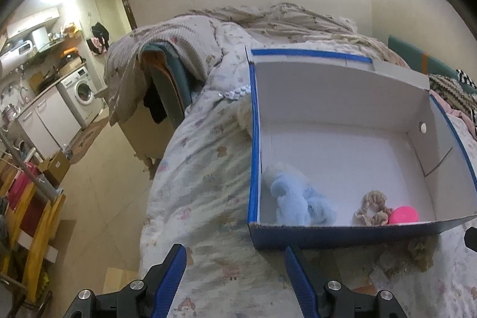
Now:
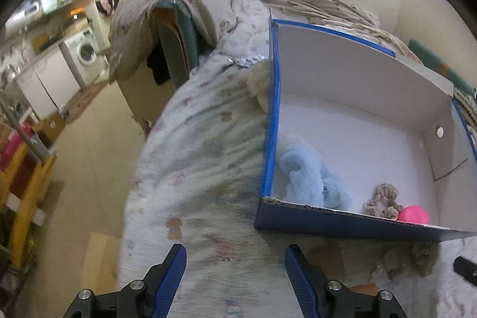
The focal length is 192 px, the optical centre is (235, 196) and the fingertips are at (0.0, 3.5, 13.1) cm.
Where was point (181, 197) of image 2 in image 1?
[189, 229]
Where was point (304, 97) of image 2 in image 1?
[289, 124]
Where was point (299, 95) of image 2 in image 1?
[284, 123]
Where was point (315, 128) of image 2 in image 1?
[301, 151]
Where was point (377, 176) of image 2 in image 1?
[364, 185]
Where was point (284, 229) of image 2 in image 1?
[280, 248]
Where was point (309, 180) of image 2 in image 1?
[293, 202]
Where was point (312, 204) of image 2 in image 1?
[299, 223]
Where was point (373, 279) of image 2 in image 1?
[371, 280]
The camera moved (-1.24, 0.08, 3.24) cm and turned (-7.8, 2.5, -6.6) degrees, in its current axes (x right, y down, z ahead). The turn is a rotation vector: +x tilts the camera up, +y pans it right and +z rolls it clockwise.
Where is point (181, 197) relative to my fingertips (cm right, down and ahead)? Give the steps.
In image 1: (189, 229)
Lens distortion: small
Without the rotation = (189, 229) rotated by (7.8, -2.5, 6.6) degrees = (179, 197)
Shift in x = 179 − 181 = -2 px, too small to triangulate
Depth by eye ≈ 22.5 cm
Right of the camera = (x − centre x) × depth ÷ focal length = (181 − 235) × 22.5 ÷ 192 = -6.3 cm
Down from the camera = (y − centre y) × depth ÷ focal length = (197 − 196) × 22.5 ÷ 192 = 0.1 cm
Offset = (right, down, depth) − fingertips = (-6.3, 0.1, 22.5) − (0.0, 3.5, 13.1) = (-6.3, -3.4, 9.4) cm
Between the fingers? no
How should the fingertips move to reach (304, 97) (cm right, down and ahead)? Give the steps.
In image 1: (289, 124)
Lens distortion: too large to triangulate
Depth by eye ≈ 26.7 cm
Right of the camera ≈ 11.2 cm
Down from the camera ≈ -16.0 cm
Offset = (right, down, depth) − fingertips = (11.2, -16.0, 26.7) − (0.0, 3.5, 13.1) = (11.2, -19.5, 13.6) cm
Between the fingers? no
